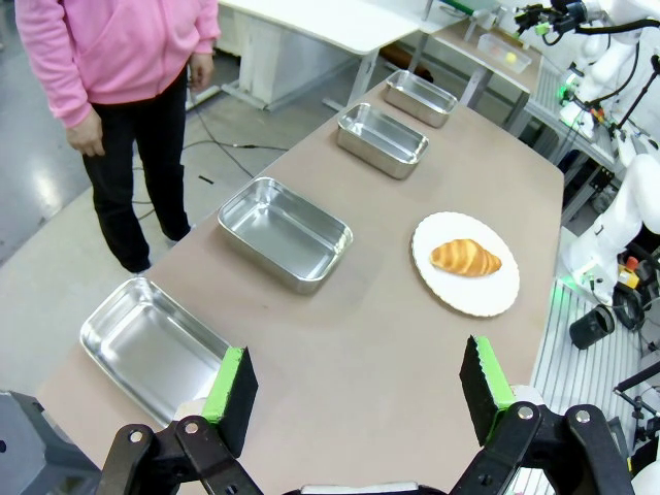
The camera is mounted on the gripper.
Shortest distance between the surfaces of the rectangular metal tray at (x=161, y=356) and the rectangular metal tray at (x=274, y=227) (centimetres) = 11.9
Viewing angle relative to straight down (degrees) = 38
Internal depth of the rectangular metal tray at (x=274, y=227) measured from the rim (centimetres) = 4.7
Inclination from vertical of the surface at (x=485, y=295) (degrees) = 84
